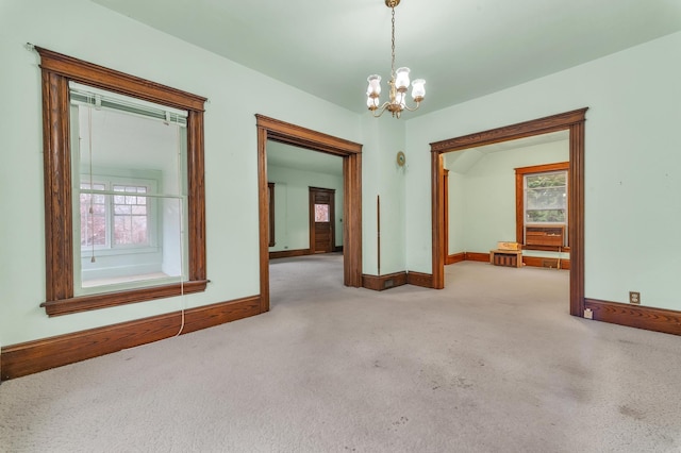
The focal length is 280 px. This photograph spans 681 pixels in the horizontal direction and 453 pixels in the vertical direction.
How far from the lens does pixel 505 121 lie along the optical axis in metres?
3.68

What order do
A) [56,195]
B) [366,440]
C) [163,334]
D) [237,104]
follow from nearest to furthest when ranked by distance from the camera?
[366,440], [56,195], [163,334], [237,104]

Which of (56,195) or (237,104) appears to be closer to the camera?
(56,195)

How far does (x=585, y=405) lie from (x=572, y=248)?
2179 mm

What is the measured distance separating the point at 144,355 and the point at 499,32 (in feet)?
13.3

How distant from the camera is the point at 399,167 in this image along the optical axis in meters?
4.66

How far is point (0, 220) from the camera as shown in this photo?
187 cm

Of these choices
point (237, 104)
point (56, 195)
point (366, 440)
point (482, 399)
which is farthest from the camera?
point (237, 104)

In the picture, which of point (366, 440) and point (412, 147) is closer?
point (366, 440)

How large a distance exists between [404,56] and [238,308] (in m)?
3.14

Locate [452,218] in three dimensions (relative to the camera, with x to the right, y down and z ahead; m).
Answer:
(2.89, -0.21, 7.32)

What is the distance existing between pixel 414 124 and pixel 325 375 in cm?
403

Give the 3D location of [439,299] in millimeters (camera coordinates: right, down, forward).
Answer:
(1336, 979, 3820)

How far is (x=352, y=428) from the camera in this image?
4.66 feet

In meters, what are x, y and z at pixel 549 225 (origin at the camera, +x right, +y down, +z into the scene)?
(4.80, -0.01, 6.54)

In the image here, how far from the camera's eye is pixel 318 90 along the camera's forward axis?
12.1ft

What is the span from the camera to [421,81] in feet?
7.68

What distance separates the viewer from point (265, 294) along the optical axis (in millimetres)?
3264

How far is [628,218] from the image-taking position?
2.86 metres

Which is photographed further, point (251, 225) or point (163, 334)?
point (251, 225)

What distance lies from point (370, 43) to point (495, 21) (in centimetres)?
106

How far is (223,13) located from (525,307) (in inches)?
170

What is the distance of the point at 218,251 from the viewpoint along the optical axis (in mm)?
2912
